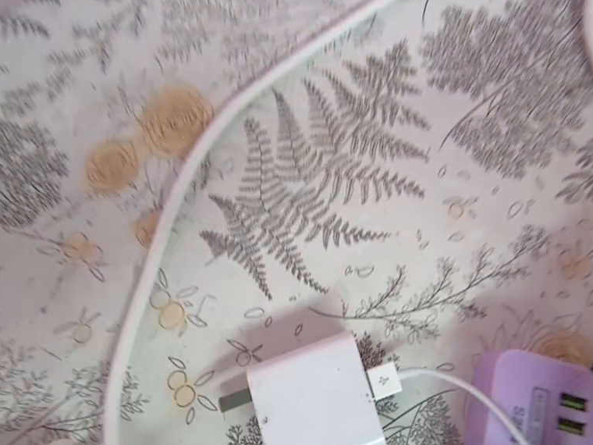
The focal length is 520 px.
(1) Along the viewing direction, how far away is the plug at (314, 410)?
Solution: 0.234 metres
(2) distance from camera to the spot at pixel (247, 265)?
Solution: 0.275 metres
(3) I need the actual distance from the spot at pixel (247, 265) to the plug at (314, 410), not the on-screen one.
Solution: 0.076 metres
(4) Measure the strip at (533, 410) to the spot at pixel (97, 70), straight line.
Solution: 0.277 metres
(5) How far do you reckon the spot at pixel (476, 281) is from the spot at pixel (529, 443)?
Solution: 0.076 metres
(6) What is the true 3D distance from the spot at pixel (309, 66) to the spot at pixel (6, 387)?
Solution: 0.213 metres
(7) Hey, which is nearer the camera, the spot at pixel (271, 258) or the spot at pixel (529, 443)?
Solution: the spot at pixel (529, 443)
